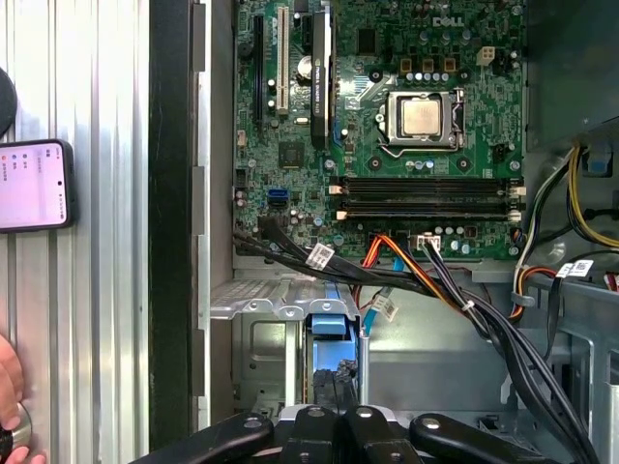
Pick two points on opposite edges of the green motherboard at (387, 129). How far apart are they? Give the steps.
Actual size ≈ 24.4 cm
Edge pixels: (236, 128), (522, 130)
Size in pixels = √((522 - 236)² + (130 - 128)²) = 286 px
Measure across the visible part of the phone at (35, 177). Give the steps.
Actual size ≈ 7.8 cm
Edge pixels: (34, 141), (37, 229)
Size in pixels = √((37 - 34)² + (229 - 141)²) = 88 px
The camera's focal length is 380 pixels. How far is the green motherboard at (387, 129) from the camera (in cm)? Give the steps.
Distance = focal length × actual size / size in pixels = 380 × 24.4 / 286 = 32.4 cm
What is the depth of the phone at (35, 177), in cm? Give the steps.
Distance = focal length × actual size / size in pixels = 380 × 7.8 / 88 = 33.7 cm
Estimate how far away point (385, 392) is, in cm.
34.6
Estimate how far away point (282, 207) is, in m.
0.321
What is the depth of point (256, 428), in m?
0.103
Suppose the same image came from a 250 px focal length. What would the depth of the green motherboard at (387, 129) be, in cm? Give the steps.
Distance = focal length × actual size / size in pixels = 250 × 24.4 / 286 = 21.3 cm
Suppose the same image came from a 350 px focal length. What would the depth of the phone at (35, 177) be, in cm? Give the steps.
Distance = focal length × actual size / size in pixels = 350 × 7.8 / 88 = 31.0 cm
